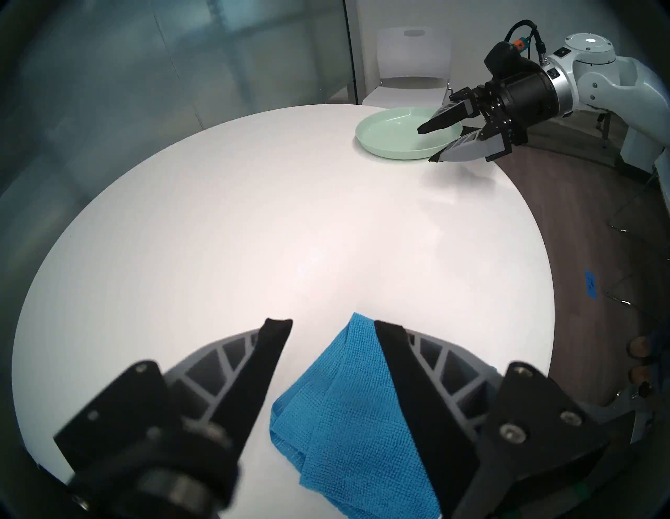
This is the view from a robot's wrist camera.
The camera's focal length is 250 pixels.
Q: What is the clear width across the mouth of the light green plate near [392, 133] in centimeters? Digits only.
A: 16.9
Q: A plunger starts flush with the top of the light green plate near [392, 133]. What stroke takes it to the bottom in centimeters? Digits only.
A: 1.7
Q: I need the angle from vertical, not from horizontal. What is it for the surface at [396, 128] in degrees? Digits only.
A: 87
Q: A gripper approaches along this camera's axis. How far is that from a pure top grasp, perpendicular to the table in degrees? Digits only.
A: 41
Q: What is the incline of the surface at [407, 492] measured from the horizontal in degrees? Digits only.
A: 21
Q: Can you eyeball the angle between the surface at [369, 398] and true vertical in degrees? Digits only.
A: 61
